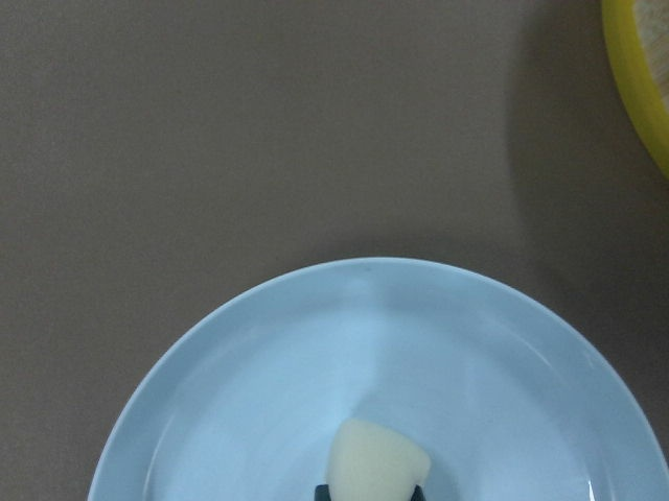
Measured from the camera, the spot at 282,468 is 16.6 centimeters away.
Measured from the camera, the spot at 637,51 is 16.9 centimeters away.
Measured from the camera, the spot at 285,475 is 16.6 centimeters away.
Measured from the camera, the spot at 585,49 is 18.5 centimeters away.
Measured from the camera, the spot at 152,132 is 18.1 centimeters away.
Measured from the camera, the spot at 316,449 is 16.7 centimeters away.
The spot at 335,424 is at a depth of 16.8 centimeters.
